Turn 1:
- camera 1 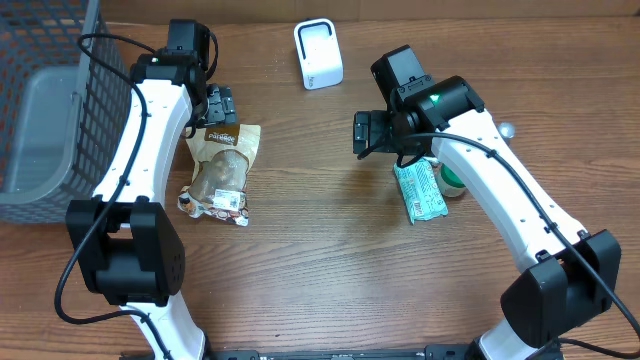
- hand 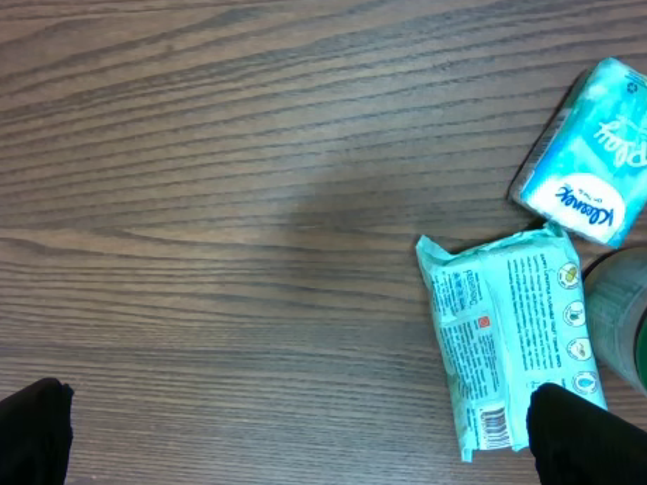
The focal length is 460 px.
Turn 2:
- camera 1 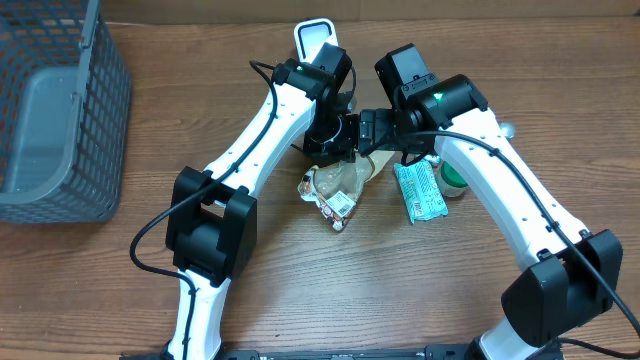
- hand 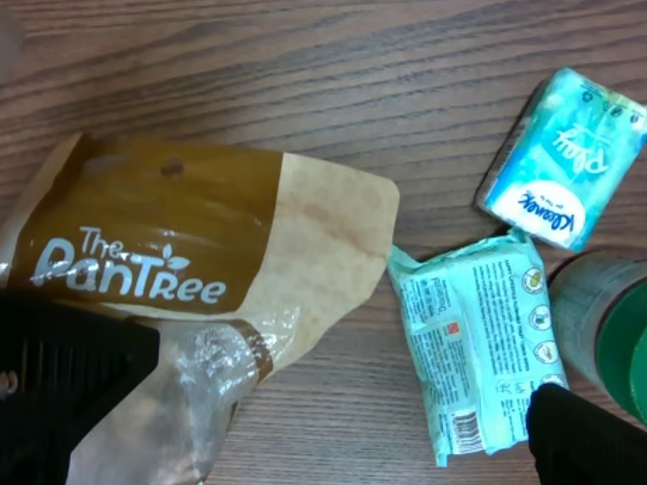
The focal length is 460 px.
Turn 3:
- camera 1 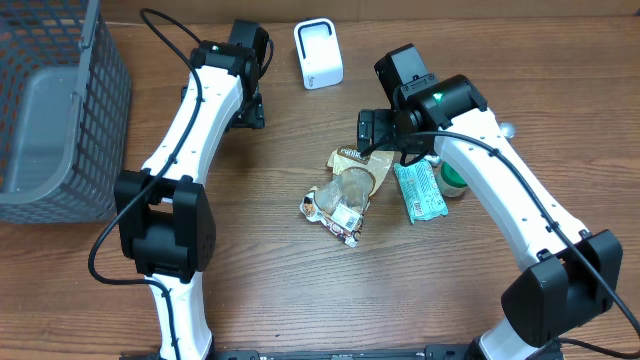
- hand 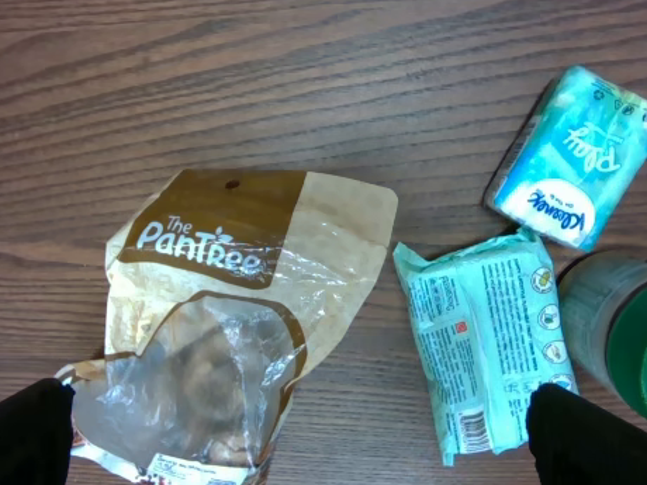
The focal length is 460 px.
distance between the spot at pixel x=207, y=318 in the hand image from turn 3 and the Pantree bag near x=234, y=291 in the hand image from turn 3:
2.0 centimetres
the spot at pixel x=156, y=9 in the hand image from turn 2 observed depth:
24.5 centimetres
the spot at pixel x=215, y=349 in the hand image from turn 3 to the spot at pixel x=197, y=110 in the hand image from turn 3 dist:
13.0 centimetres
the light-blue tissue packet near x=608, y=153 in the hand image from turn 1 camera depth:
21.0 centimetres
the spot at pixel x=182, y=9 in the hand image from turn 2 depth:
24.4 centimetres
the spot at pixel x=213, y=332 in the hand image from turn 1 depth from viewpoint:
26.9 centimetres
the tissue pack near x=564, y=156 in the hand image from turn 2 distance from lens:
21.5 centimetres
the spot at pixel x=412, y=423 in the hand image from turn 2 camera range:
26.5 centimetres
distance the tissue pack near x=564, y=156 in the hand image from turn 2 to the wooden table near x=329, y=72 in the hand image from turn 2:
12.4 centimetres
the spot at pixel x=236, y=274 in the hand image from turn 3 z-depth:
20.2 centimetres
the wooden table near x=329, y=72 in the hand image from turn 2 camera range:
24.3 centimetres
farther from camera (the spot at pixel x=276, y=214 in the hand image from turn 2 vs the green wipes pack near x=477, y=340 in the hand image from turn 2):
the green wipes pack near x=477, y=340 in the hand image from turn 2
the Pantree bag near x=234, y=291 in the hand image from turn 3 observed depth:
20.9 centimetres
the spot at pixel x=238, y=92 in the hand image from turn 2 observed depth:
24.8 centimetres
